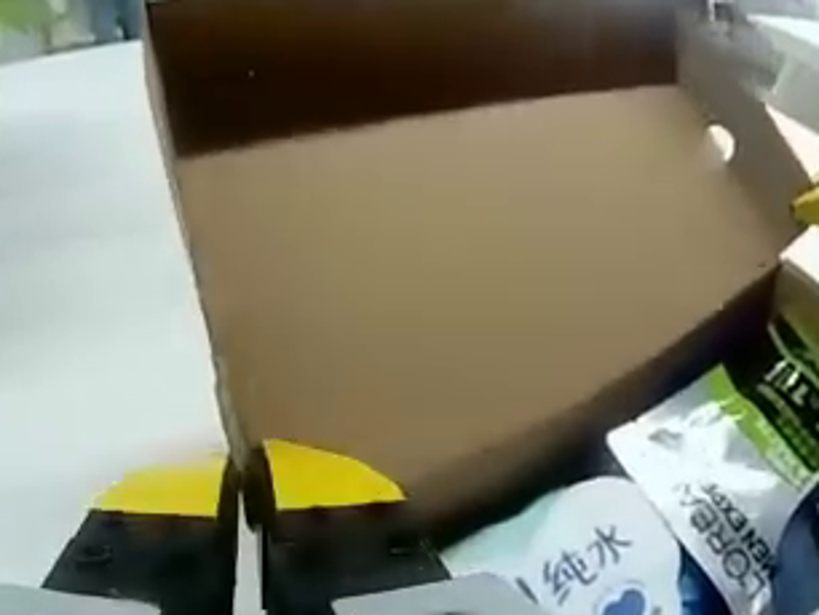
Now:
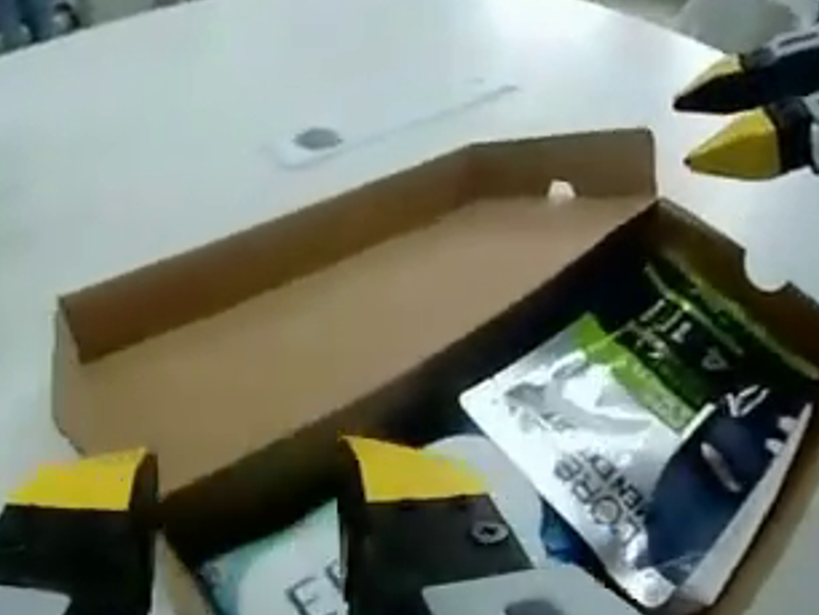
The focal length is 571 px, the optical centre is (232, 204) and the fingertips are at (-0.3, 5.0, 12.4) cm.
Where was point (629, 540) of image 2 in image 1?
[754, 593]
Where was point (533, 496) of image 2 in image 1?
[672, 543]
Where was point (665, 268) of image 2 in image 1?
[784, 330]
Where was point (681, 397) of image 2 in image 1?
[799, 456]
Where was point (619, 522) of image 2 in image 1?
[747, 575]
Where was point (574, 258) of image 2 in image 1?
[716, 306]
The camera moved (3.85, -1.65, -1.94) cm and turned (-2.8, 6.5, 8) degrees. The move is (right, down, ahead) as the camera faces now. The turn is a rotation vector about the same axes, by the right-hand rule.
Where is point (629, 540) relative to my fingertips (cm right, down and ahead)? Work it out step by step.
In image 1: (754, 593)
Lens distortion: too large to triangulate
Depth ≈ 13.1 cm
Right of the camera ≈ 13.3 cm
Down from the camera ≈ 11.3 cm
Offset = (right, down, depth) − fingertips = (13.3, 11.3, 13.1) − (-0.3, 5.0, 12.4) = (13.6, 6.3, 0.7) cm
If I closed now, would that point be between the fingertips? no
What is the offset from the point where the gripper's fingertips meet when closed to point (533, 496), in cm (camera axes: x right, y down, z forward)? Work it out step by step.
In image 1: (672, 543)
Lens distortion: too large to triangulate
Depth ≈ 15.9 cm
Right of the camera ≈ 10.5 cm
Down from the camera ≈ 10.1 cm
Offset = (right, down, depth) − fingertips = (10.5, 10.1, 15.9) − (-0.3, 5.0, 12.4) = (10.8, 5.1, 3.5) cm
If I closed now, would that point be between the fingertips? no
